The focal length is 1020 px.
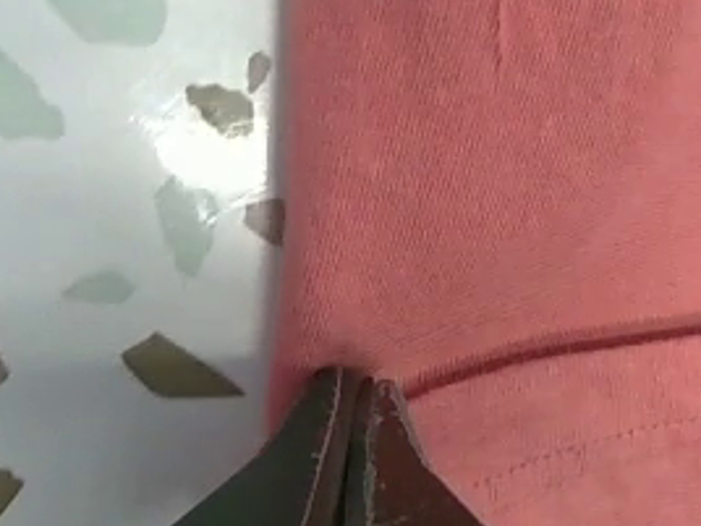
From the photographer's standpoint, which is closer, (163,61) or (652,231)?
(163,61)

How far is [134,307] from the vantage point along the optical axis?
13.7 cm

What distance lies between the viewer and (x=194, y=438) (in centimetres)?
14.8

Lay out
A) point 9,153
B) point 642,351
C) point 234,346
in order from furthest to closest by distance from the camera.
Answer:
1. point 642,351
2. point 234,346
3. point 9,153

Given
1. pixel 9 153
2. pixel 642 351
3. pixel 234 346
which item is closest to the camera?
pixel 9 153

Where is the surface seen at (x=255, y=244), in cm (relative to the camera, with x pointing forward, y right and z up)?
(14.1, -1.3, 0.3)

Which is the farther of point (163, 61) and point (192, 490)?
point (192, 490)

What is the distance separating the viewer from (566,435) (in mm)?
171

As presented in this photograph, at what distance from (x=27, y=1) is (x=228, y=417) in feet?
0.209

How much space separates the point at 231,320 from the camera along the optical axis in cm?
14.3

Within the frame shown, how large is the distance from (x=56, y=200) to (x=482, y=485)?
0.271 feet

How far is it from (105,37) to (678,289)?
102mm

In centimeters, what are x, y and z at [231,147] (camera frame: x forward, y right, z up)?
(13.4, -1.5, 1.5)

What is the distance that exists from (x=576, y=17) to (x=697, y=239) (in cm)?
4.7

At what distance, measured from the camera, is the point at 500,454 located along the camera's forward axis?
0.547 feet

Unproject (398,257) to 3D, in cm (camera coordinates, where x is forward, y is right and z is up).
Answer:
(14.7, 0.7, 0.1)

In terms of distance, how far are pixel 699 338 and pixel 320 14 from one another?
0.090 metres

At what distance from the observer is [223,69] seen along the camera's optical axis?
13.0 centimetres

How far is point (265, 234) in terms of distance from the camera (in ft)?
0.462

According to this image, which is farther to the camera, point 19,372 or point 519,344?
point 519,344

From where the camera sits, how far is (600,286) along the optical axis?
16.3 cm

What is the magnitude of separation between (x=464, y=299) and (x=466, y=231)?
11 mm

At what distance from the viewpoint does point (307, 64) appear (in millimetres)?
134
